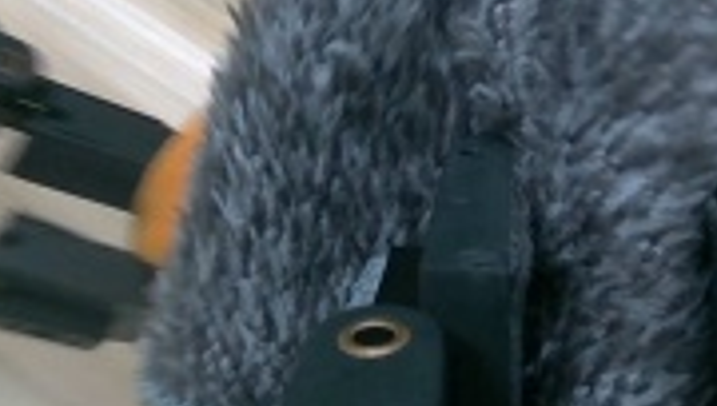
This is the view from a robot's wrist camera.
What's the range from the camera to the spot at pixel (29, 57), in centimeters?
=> 15.6 centimeters, roughly.
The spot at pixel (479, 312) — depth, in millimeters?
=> Maybe 73 millimeters.
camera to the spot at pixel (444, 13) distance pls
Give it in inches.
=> Its depth is about 3.8 inches.
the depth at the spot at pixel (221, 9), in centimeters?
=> 26.0 centimeters, roughly.
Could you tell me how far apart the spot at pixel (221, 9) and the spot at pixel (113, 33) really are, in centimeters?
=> They're about 3.0 centimeters apart.
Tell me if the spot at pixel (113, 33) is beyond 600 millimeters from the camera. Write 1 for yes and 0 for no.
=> 0
